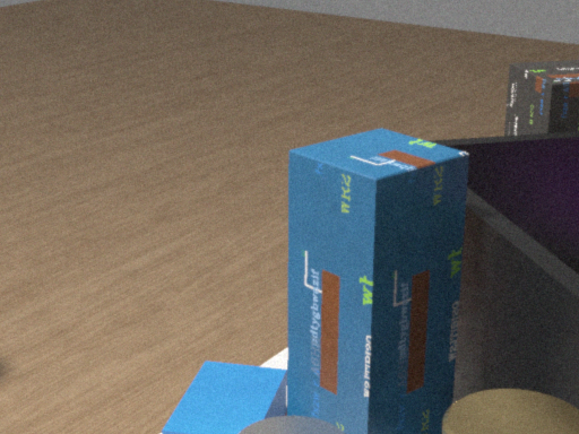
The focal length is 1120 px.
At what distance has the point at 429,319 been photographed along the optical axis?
2.071ft

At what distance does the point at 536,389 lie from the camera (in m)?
0.574

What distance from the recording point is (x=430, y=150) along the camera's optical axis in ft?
2.029

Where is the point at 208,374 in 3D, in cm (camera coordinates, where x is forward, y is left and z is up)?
(74.3, 5.3, -10.4)

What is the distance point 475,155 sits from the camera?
769mm

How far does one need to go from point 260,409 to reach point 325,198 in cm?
16.6

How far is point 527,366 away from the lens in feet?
1.910

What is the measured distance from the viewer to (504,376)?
2.005 ft

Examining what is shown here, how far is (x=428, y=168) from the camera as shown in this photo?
59.6 centimetres

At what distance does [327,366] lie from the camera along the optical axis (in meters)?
0.635

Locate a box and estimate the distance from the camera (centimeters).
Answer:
(376, 298), 59.5 centimeters

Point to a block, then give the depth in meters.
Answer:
(219, 416), 0.692 meters

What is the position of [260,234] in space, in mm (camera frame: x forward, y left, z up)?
(2927, 75, -46)
